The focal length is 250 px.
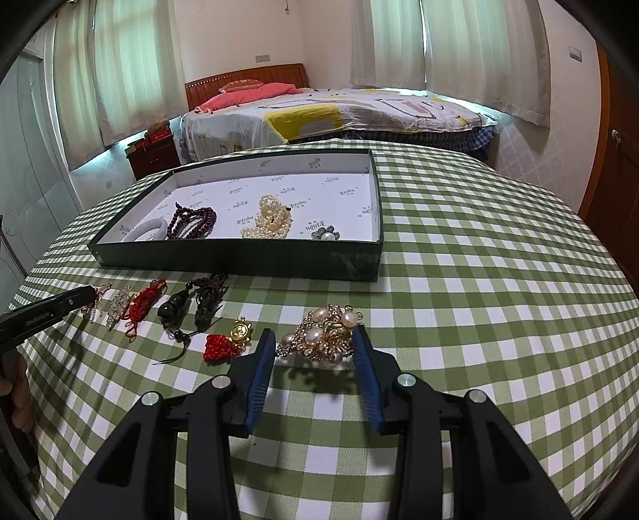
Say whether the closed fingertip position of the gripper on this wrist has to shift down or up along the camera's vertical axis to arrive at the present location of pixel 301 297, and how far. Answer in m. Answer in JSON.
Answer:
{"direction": "up", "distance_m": 0.022}

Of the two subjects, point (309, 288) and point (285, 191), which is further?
point (285, 191)

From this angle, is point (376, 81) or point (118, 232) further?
point (376, 81)

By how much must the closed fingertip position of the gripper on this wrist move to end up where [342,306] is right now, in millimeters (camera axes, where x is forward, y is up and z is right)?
(25, 16, 18)

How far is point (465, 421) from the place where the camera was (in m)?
0.056

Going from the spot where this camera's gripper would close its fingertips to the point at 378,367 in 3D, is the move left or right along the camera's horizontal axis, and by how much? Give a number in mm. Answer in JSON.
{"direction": "right", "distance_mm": 24}

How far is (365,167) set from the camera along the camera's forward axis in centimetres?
29.6

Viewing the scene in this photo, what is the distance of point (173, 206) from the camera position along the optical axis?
0.993 ft

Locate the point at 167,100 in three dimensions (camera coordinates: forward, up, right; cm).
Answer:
(152.5, 160.3, -132.7)

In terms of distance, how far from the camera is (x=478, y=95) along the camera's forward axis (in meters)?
0.884

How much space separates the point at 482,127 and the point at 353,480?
1535mm

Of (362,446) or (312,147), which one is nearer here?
(362,446)

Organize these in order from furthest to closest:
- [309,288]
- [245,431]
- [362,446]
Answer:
[309,288] → [362,446] → [245,431]

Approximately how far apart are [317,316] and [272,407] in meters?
0.053

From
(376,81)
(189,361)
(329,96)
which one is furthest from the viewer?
(376,81)

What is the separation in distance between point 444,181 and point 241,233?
27.2 cm

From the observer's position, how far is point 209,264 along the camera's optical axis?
180 mm

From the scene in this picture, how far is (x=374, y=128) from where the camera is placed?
634 mm

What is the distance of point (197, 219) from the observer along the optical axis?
10.19 inches

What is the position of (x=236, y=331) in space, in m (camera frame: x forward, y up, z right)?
(0.141, -0.034, -0.046)

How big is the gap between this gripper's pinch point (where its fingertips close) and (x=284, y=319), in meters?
0.031

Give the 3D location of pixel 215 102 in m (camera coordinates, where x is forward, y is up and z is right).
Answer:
(1.574, 1.458, -0.823)

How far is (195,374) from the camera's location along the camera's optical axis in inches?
4.95

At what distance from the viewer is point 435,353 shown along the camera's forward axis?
122mm

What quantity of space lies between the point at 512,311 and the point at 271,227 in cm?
20.8

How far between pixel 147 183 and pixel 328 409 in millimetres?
575

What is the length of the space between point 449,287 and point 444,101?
1.501 metres
